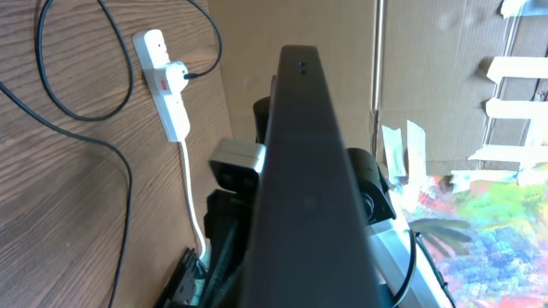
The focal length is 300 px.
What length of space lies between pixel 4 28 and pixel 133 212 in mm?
293

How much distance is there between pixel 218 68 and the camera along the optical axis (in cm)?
85.5

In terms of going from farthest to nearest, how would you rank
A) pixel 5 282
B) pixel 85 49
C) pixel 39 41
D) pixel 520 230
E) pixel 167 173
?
pixel 520 230 > pixel 167 173 > pixel 85 49 > pixel 39 41 > pixel 5 282

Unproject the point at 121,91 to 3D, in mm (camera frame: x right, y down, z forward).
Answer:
(-234, -97, 459)

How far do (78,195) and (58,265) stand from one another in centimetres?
8.4

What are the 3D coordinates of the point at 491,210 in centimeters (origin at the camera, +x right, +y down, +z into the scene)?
(70.9, 18.4, 96.8)

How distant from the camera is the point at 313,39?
0.783 metres

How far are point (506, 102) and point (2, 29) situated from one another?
1.021 m

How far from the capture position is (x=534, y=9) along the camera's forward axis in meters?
0.678

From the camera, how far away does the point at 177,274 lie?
1.962ft

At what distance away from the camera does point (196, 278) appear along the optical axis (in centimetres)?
63.8

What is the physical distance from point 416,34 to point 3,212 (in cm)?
84.5

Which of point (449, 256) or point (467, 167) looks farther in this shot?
point (449, 256)

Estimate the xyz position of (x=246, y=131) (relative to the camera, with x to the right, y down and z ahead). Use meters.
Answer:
(-0.087, -0.070, 0.954)

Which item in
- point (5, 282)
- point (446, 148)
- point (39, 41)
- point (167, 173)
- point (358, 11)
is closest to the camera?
point (5, 282)

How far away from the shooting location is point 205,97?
30.25 inches

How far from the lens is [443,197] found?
968 mm

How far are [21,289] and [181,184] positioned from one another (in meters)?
0.341

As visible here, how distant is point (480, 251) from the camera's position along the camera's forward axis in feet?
3.450

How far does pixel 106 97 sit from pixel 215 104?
40.5 cm

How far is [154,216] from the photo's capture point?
0.540 meters

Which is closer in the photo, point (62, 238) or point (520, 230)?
point (62, 238)

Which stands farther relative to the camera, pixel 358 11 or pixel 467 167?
pixel 467 167
